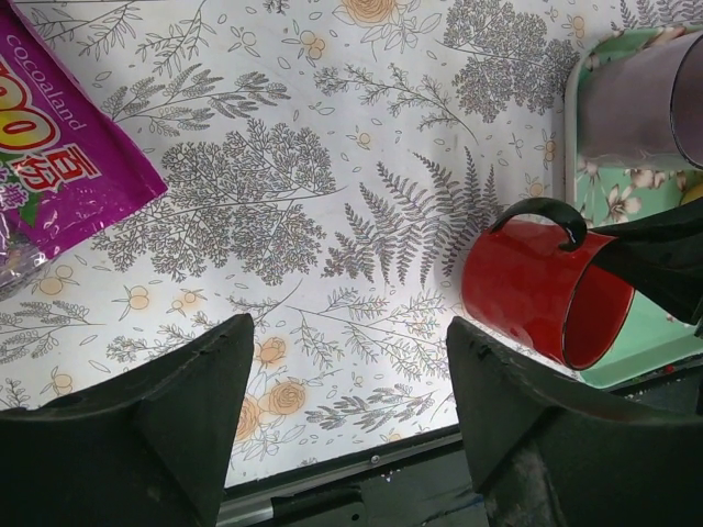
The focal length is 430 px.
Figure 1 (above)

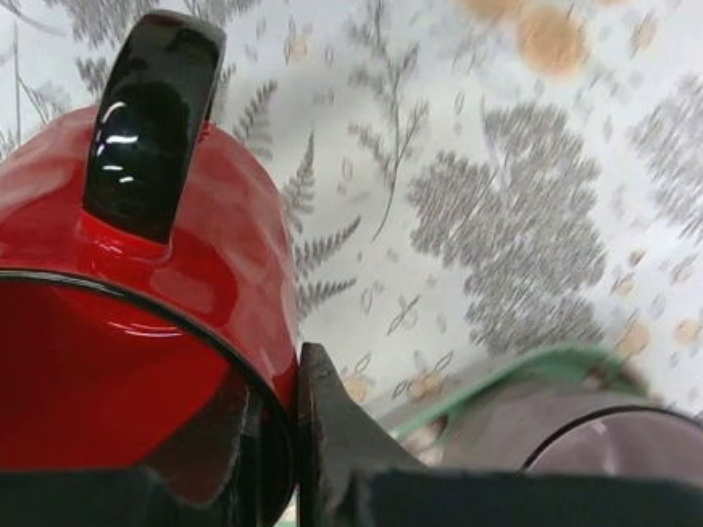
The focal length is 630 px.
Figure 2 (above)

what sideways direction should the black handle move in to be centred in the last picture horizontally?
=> right
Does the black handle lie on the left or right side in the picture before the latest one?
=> right
